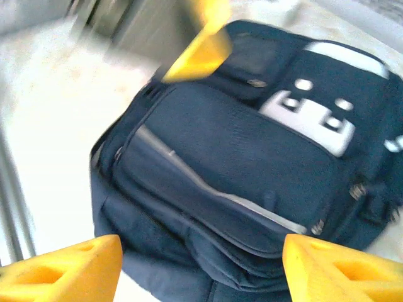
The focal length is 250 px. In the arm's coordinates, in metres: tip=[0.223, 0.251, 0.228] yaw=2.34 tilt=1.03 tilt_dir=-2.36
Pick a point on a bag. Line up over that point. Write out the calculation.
Bag: at (239, 163)
Where the gripper would land: (203, 288)
Error right in the picture ≈ 0.041 m
Error up in the picture ≈ 0.123 m
Picture right, in the arm's axes = (cos(yaw), sin(yaw)) = (cos(2.34), sin(2.34)) = (-0.696, 0.718)
Picture up, in the arm's axes = (-sin(yaw), cos(yaw)) = (-0.718, -0.696)
Move = error right × picture right + error up × picture up = 0.041 × (-0.696, 0.718) + 0.123 × (-0.718, -0.696) = (-0.117, -0.056) m
Goal = tip + move = (0.223, 0.251) + (-0.117, -0.056) = (0.106, 0.195) m
Length of the move = √((-0.117)² + (-0.056)²) = 0.130 m
Lined up to begin with (within 0.02 m)? 0.130 ≥ 0.02, so no
